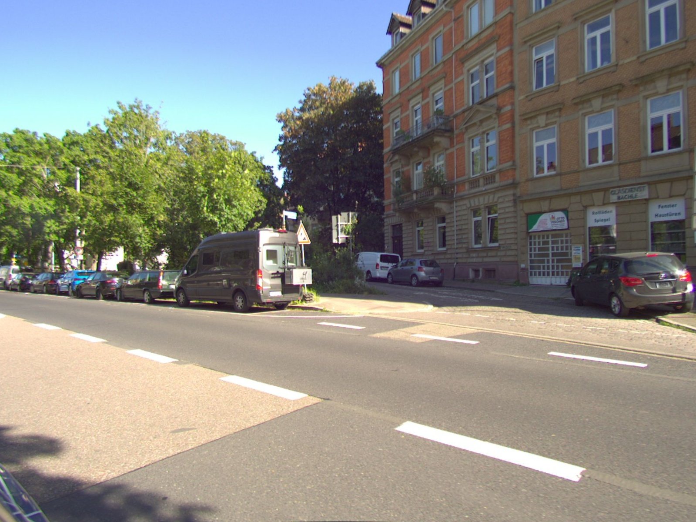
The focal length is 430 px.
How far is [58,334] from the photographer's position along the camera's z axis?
29.0ft

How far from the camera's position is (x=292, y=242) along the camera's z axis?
598 inches

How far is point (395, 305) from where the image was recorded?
46.9 feet

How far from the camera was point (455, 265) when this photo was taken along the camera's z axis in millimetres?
25058

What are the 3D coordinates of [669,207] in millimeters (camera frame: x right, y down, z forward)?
(12042, -1952, 16445)

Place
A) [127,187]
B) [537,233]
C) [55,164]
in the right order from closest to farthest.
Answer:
[537,233] → [127,187] → [55,164]

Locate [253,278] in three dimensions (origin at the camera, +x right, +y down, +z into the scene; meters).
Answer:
(-3.04, 0.55, 13.90)

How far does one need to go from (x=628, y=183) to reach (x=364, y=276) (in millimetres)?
11126

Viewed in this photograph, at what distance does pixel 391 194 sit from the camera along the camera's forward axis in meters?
32.1

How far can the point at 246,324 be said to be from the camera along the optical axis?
10.4 meters

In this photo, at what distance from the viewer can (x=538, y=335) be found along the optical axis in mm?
8681

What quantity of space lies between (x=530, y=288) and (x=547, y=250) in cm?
555

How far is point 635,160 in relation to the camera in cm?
1707

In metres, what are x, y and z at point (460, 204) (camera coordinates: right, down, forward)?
(6.37, -3.14, 24.71)

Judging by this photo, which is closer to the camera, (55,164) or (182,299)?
(182,299)

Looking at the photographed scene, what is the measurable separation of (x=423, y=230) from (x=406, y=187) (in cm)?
352

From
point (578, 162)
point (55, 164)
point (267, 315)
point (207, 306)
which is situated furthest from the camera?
point (55, 164)

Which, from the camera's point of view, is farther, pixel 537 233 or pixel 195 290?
pixel 537 233

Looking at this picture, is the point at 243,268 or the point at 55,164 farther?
the point at 55,164

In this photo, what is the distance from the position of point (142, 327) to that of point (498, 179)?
1812cm

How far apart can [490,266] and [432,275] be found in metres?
3.10

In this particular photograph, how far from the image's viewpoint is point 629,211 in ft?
56.5

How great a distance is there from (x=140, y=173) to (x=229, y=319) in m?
17.2
